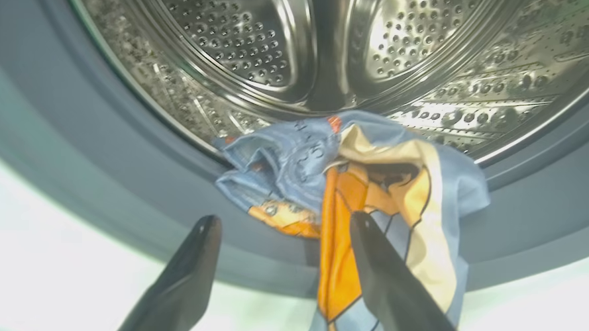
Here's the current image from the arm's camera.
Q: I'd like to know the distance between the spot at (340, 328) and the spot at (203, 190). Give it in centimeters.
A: About 9.2 centimeters.
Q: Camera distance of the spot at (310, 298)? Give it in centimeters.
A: About 17.2 centimeters.
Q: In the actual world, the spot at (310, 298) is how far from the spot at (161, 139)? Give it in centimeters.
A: About 11.3 centimeters.
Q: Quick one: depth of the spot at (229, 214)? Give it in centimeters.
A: About 16.5 centimeters.
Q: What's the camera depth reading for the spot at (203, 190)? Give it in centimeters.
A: About 16.3 centimeters.
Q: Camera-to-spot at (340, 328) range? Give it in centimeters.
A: About 14.9 centimeters.
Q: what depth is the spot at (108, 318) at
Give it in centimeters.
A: About 16.0 centimeters.
